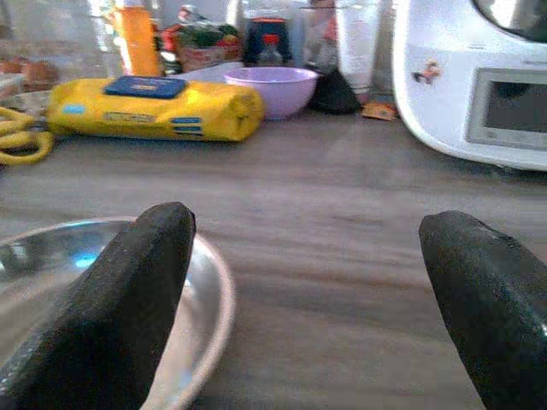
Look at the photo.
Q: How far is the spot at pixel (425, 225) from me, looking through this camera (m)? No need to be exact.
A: approximately 0.10 metres
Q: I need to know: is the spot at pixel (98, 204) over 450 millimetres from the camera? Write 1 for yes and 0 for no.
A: 0
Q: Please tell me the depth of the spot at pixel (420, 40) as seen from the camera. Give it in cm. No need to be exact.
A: approximately 36 centimetres
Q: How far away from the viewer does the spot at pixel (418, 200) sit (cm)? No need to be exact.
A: approximately 29 centimetres
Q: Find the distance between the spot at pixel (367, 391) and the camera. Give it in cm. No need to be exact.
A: approximately 14 centimetres
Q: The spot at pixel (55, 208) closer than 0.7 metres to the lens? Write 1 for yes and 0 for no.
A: 1
